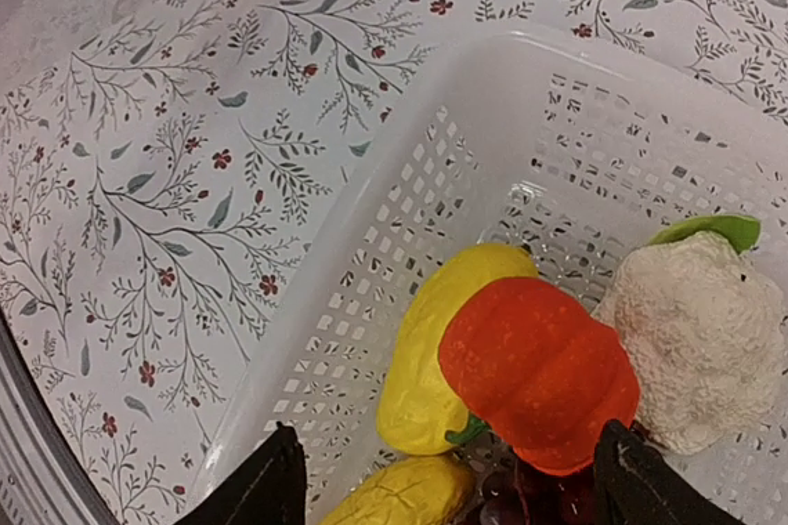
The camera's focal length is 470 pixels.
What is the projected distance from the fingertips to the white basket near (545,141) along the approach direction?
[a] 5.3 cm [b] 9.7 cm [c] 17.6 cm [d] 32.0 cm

c

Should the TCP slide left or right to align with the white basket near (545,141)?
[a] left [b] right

b

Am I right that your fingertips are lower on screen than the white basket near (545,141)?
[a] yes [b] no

a

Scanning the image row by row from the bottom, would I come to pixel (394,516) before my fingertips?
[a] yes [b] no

a

